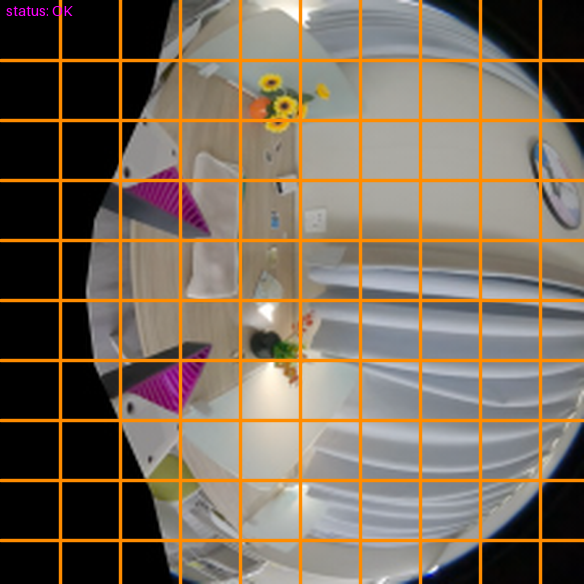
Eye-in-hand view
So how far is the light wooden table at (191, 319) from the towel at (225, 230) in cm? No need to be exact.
24

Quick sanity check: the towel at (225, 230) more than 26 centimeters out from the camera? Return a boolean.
true

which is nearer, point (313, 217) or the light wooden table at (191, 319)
light wooden table at (191, 319)

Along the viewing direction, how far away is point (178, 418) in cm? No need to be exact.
9

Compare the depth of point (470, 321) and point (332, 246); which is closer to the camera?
point (470, 321)

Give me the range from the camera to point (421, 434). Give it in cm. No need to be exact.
64

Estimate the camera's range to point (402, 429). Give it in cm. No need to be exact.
68

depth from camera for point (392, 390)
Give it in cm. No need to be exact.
72

